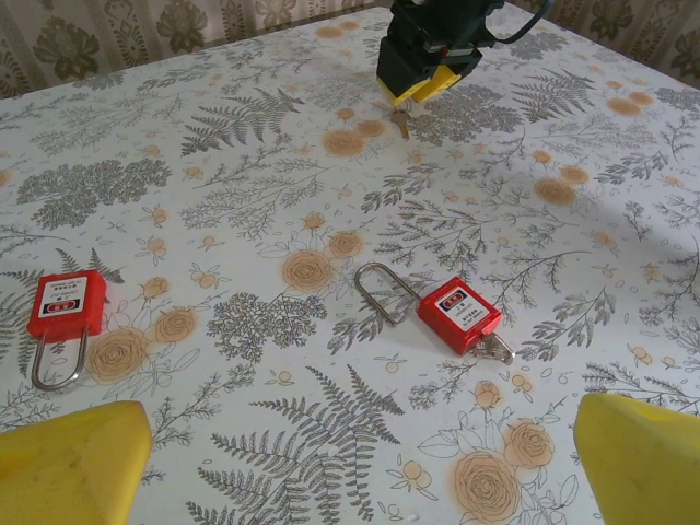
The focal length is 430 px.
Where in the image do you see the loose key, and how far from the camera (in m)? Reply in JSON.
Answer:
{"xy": [400, 124], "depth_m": 0.480}

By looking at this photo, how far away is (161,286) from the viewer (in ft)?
1.07

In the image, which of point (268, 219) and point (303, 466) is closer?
point (303, 466)

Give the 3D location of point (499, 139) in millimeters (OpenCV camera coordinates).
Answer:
(162, -138, 472)

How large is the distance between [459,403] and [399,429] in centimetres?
4.5

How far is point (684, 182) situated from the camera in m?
0.44

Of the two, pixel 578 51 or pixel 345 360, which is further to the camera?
pixel 578 51

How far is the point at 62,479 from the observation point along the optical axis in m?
0.07

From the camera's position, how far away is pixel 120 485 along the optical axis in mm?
85

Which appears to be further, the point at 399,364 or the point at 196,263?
the point at 196,263

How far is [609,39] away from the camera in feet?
2.24

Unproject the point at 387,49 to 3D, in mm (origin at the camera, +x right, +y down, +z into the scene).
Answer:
(34, -213, 423)

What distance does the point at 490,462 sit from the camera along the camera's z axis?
25.8cm

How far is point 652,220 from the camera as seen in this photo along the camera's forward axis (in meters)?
0.40

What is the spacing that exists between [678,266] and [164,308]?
0.43 metres

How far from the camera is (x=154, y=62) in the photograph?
1.765ft

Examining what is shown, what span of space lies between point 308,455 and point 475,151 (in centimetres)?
34.6

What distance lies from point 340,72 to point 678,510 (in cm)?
56.1
